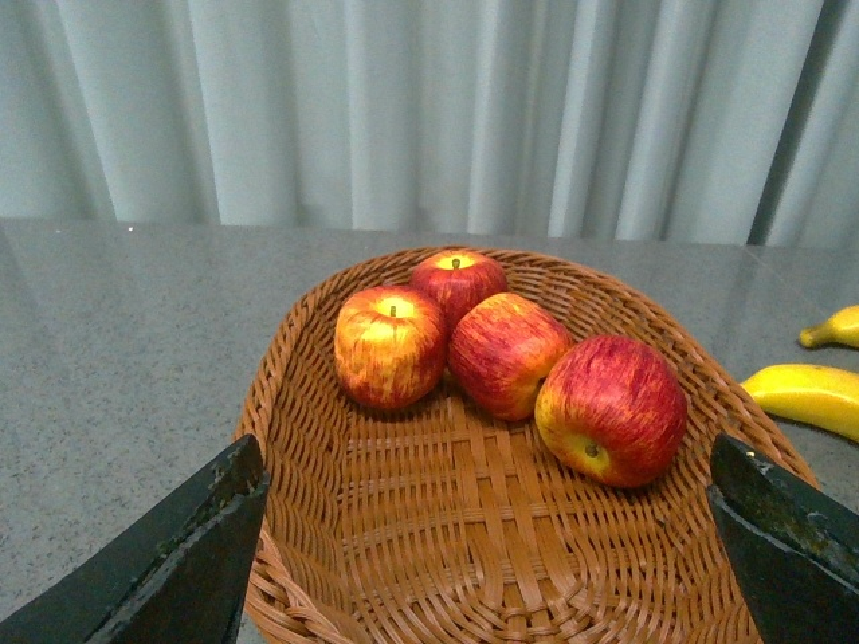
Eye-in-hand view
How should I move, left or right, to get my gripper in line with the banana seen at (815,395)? right
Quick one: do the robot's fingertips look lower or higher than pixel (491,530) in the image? higher
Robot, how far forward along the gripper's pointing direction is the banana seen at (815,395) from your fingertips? around 19.3 cm
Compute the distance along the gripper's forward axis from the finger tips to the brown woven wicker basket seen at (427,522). around 9.7 cm
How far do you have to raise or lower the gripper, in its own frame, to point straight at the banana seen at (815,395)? down by 13.5 cm
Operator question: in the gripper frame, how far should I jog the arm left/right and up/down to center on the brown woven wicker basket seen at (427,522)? left by 1.0 cm, then down by 13.7 cm
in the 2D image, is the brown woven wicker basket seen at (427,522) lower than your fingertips yes
